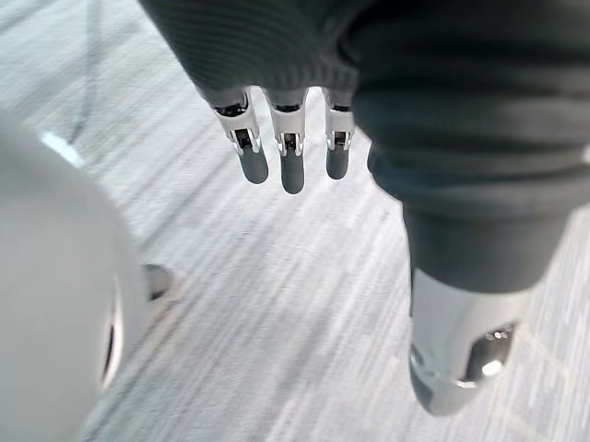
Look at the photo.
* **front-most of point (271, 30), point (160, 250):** point (271, 30)
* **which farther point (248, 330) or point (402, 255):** point (402, 255)
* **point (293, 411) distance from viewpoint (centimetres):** 52.7
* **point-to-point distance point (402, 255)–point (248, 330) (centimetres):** 43.7
